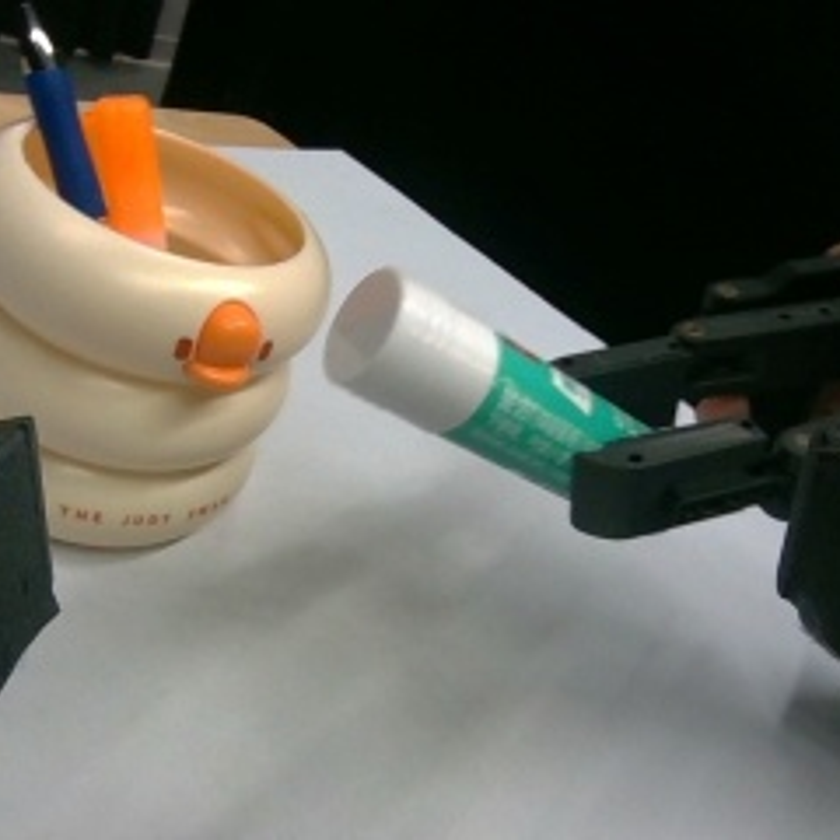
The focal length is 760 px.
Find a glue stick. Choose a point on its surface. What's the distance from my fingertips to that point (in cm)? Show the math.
Where the fingertips would meet: at (407, 471), depth ~ 11.4 cm
Glue stick: at (418, 358), depth ~ 14.1 cm
Ahead = object depth - fingertip depth = 14.1 - 11.4 = 2.7 cm
Right of the fingertips ~ 0.4 cm
Down from the fingertips ~ -1.9 cm
Total distance = sqrt(ahead**2 + right**2 + down**2) = sqrt(2.7**2 + 0.4**2 + (-1.9)**2) = 3.3 cm
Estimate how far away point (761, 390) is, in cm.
20.2
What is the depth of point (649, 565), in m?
0.349
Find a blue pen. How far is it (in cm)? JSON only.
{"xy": [50, 92], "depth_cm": 19.4}
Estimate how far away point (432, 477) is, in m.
0.330
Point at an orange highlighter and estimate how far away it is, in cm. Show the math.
Pixel: (117, 117)
Edge pixels: (101, 176), (160, 168)
Span in the image = sqrt((160 - 101)**2 + (176 - 168)**2) = 60 px
Real span ~ 1.6 cm
Depth = focal length * real span / span in the image = 760 * 1.6 / 60 = 20.3 cm
